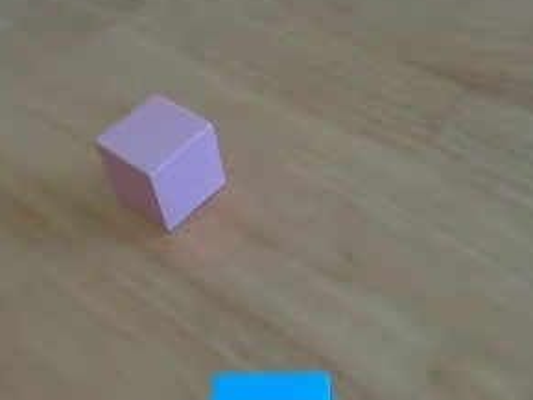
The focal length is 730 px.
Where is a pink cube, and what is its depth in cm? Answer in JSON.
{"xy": [163, 161], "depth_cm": 24.2}
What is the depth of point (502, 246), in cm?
23.8
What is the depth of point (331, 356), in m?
0.222
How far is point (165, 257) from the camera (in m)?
0.256
